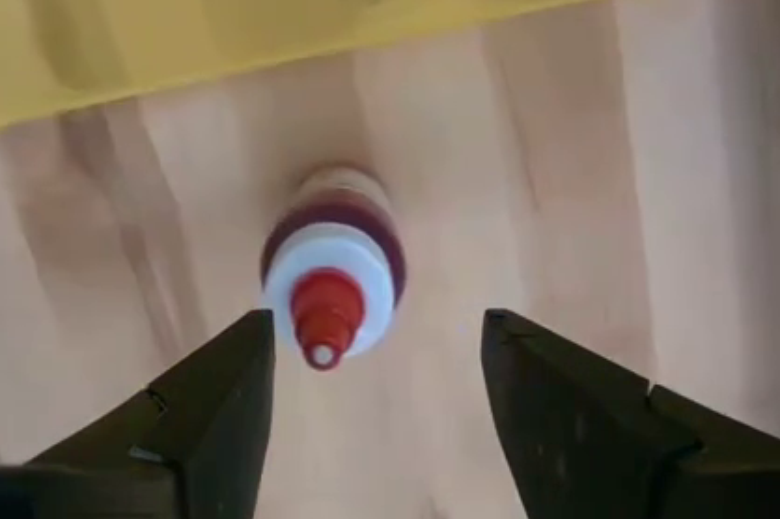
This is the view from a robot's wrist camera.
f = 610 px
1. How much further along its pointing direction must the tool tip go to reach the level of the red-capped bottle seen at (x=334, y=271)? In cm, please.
about 1.6 cm
